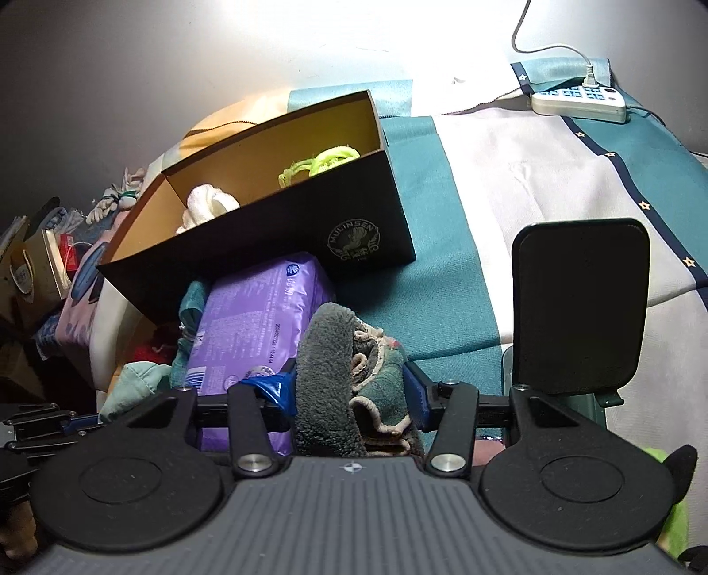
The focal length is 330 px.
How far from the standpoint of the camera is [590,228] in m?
0.110

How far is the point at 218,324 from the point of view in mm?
224

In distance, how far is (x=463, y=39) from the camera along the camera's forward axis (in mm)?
445

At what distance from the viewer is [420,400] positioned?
9.6 centimetres

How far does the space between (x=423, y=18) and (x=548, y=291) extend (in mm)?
568

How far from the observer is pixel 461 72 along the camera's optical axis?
19.55 inches

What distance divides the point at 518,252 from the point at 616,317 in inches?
2.32

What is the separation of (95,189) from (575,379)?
3.877 ft

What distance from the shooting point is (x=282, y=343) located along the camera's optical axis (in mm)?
200

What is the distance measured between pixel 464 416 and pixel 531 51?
2.169 ft

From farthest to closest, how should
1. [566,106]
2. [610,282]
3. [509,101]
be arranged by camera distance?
1. [509,101]
2. [566,106]
3. [610,282]

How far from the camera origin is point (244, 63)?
0.518 m

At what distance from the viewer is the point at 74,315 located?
0.505 metres

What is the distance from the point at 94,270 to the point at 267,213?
0.597 m

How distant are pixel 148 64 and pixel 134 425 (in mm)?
800

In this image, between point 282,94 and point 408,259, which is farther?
point 282,94

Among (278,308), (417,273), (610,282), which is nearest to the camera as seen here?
(610,282)

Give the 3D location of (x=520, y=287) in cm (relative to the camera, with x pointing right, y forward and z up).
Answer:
(7.0, 12.7, 0.0)

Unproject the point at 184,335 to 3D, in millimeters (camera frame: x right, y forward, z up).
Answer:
(-147, 257, -42)

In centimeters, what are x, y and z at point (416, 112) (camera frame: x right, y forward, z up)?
(10.6, 50.5, 30.2)

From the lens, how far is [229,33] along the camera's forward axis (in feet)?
1.531

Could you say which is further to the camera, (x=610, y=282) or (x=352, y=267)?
(x=352, y=267)

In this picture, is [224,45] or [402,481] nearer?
[402,481]
